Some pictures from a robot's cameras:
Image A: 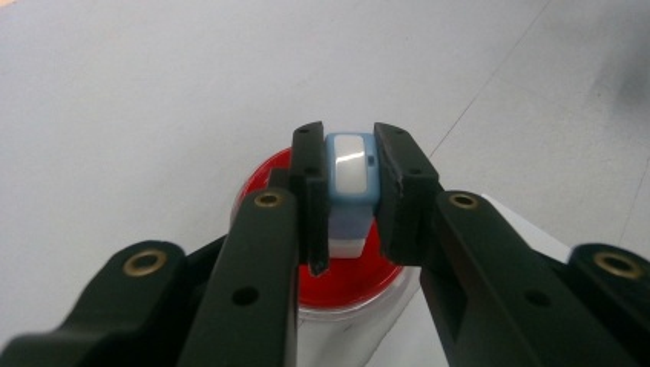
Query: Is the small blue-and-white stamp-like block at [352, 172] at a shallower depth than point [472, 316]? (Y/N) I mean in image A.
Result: N
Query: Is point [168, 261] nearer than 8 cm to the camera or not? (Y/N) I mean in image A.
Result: Y
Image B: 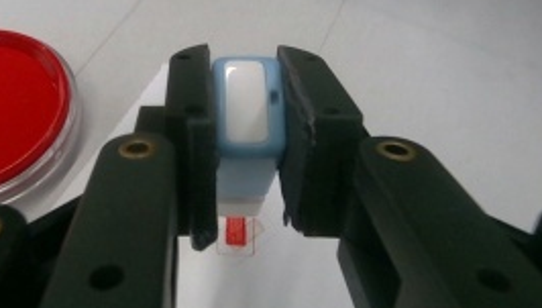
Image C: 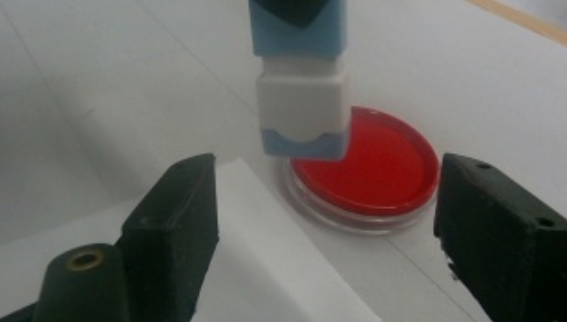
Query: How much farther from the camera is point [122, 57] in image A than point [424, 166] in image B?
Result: 12.8 cm
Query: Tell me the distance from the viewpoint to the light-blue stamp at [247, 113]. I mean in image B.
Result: 10.1 cm
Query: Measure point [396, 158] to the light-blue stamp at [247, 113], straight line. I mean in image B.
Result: 3.5 cm
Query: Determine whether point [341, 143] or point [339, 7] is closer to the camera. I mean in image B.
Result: point [341, 143]
